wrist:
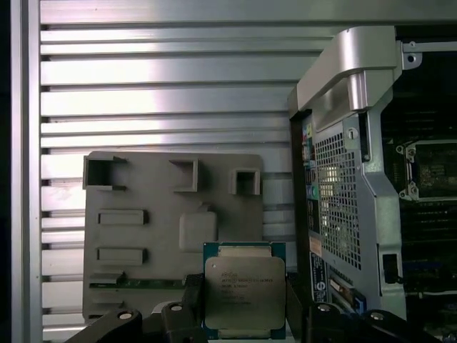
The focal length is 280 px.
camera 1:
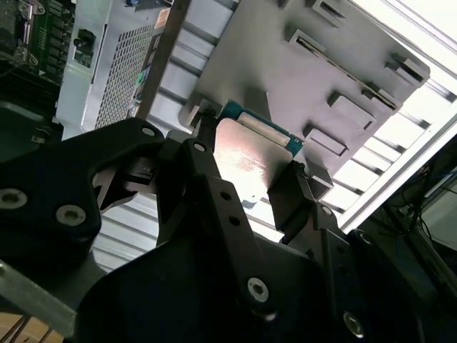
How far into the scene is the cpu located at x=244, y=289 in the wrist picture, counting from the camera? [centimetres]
14.9
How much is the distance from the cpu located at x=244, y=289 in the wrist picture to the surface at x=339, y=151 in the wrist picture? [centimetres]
15.5
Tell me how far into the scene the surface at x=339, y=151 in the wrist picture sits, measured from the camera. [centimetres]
24.6
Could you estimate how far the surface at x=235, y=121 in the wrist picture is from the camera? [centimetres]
36.3
